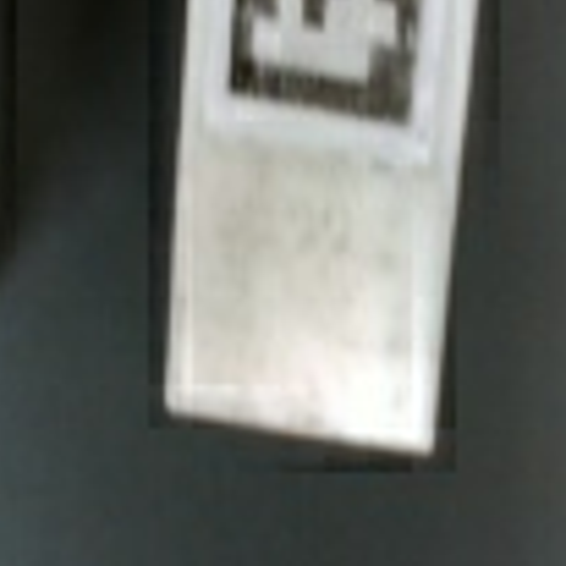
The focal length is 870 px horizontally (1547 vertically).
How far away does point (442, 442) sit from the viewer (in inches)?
5.26

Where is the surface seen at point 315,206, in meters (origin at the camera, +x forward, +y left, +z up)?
(0.095, -0.004, 0.005)

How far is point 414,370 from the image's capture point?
0.098 meters

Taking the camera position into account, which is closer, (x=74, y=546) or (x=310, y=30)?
(x=310, y=30)

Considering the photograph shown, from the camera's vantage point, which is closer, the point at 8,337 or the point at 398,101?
the point at 398,101

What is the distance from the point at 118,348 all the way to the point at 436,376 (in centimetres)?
5.1

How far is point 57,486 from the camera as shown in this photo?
0.131 m

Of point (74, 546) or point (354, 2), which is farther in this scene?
point (74, 546)

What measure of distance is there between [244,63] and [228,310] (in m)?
0.016

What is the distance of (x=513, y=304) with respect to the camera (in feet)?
0.427

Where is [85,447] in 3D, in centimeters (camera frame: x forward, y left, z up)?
(13.1, 3.0, -1.4)

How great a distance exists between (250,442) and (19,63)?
4.6 centimetres

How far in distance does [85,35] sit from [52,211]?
0.015 m

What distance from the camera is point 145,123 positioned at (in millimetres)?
123

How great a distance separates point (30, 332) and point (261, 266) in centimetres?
4.7

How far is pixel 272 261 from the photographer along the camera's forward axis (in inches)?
3.79

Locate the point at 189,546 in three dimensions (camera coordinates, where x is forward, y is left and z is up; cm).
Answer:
(13.4, 1.4, -2.3)

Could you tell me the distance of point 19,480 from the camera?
131 millimetres

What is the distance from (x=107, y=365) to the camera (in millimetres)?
129

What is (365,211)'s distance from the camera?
0.096m

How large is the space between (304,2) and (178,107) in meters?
0.035
